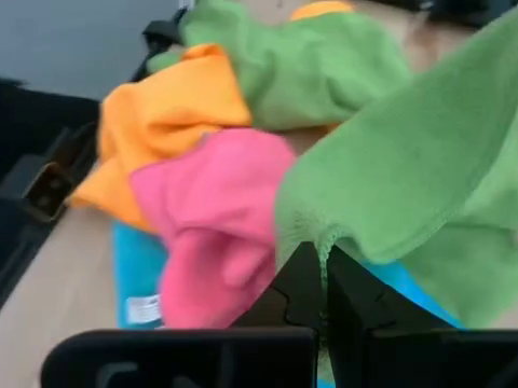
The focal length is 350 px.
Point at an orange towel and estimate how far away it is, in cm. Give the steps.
Position in the image: (176, 107)
Endpoints: (92, 205), (227, 58)
Span in the image = sqrt((227 - 92)^2 + (205 - 58)^2) = 200 px
Actual span ≈ 19.6 cm
Distance = focal length * actual span / span in the image = 350 * 19.6 / 200 = 34.3 cm
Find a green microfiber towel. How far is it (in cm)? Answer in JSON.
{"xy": [319, 64], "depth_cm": 36.2}
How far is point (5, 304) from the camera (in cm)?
29.0
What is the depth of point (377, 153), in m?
0.16
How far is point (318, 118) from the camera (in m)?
0.36
